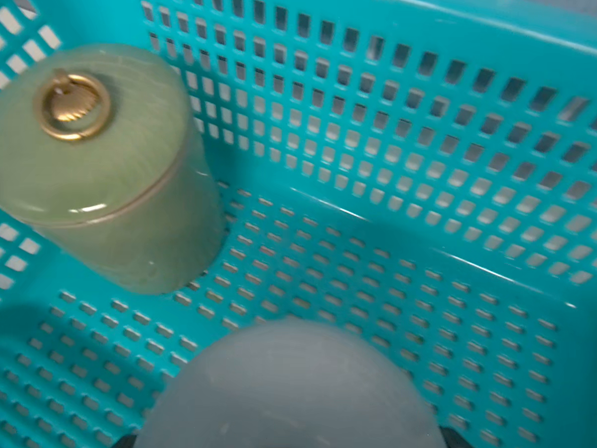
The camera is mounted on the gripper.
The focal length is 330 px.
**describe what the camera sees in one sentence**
A green lidded canister with a gold ring on top sits in a turquoise perforated plastic basket, with a rounded pale grey object in the foreground at the bottom edge.

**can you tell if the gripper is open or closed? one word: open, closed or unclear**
Unclear

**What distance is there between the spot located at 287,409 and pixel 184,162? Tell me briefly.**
That's roughly 0.095 meters.

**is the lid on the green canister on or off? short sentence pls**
The lid is on.

